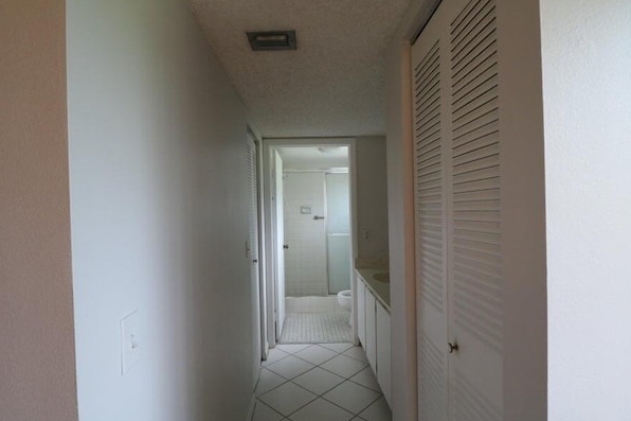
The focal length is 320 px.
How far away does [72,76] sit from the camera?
57 centimetres

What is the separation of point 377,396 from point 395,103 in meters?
2.15

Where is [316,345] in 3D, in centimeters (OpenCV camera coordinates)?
(0, 144, 345)

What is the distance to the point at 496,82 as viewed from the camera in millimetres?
778

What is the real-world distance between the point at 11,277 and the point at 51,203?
0.16 m

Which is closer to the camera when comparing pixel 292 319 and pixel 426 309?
pixel 426 309

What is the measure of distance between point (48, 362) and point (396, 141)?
1.41 metres

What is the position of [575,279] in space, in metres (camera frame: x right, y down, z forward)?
(0.49, 0.13, 0.62)

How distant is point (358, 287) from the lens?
3215 mm

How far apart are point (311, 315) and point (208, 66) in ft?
12.3

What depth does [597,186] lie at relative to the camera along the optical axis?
25.1 inches

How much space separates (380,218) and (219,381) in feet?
7.87

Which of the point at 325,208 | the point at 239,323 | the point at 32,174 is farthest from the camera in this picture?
the point at 325,208

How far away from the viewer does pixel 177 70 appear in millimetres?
1056

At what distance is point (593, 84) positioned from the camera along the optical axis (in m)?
0.64

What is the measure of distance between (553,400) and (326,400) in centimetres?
214

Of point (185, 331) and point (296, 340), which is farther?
point (296, 340)

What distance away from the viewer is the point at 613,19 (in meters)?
0.65

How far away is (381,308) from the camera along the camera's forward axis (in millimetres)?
2199

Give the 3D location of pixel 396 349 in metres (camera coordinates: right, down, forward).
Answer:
(0.41, 0.70, 1.62)

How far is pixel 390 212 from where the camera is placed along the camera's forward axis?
1673mm

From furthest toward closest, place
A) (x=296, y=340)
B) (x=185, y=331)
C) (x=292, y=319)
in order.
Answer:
(x=292, y=319) > (x=296, y=340) > (x=185, y=331)
